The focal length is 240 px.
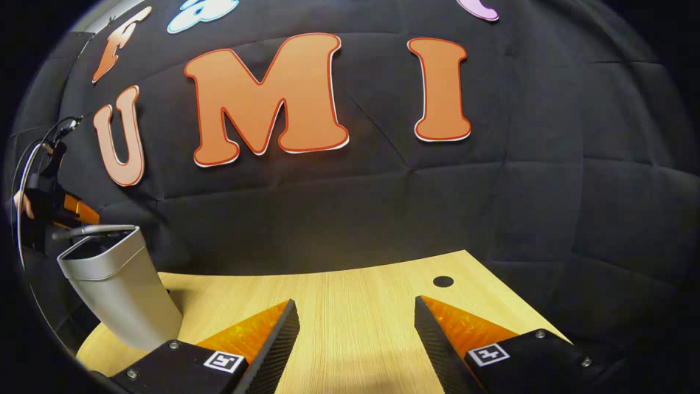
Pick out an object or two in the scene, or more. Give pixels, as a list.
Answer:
- bin (117, 288)

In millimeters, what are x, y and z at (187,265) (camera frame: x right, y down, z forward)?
(-527, 255, 611)

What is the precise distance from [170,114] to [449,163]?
2.651ft

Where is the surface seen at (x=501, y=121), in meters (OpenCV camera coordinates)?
(0.495, -0.279, 0.622)

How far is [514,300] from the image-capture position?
0.467 m

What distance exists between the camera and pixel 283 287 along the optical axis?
0.663 meters

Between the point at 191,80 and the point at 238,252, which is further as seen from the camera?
the point at 238,252

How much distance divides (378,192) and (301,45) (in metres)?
0.489

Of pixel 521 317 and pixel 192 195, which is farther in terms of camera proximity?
pixel 192 195

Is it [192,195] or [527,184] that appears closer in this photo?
[192,195]

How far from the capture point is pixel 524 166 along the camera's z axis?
689mm

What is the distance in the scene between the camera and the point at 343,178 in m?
0.610

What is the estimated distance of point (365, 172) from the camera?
0.614 metres

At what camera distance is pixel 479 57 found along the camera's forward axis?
0.537 m

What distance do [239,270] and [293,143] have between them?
47.7 cm

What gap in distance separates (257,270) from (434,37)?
95.9cm

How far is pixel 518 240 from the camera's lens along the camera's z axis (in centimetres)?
81.0

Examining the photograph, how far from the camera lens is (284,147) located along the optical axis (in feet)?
1.820
